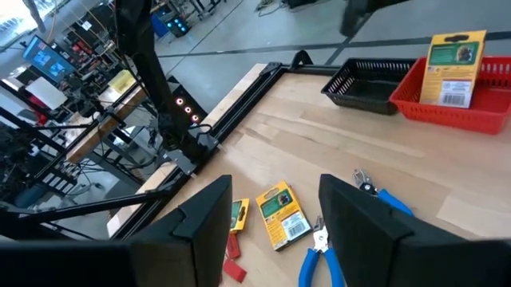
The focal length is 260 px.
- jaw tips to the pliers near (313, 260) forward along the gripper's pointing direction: 20 cm
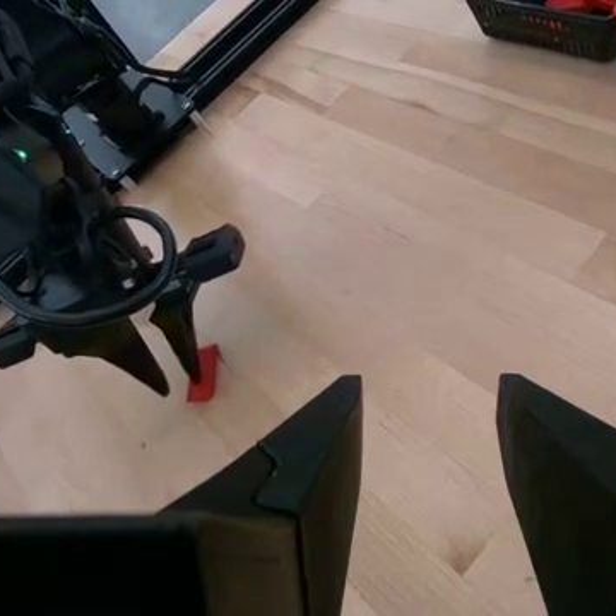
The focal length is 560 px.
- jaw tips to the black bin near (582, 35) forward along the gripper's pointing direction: 41 cm
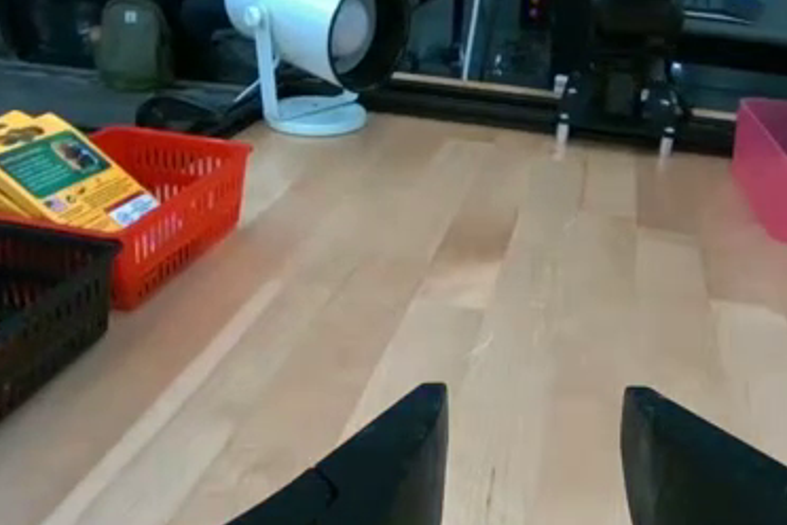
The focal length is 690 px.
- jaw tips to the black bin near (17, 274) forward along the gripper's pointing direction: 26 cm
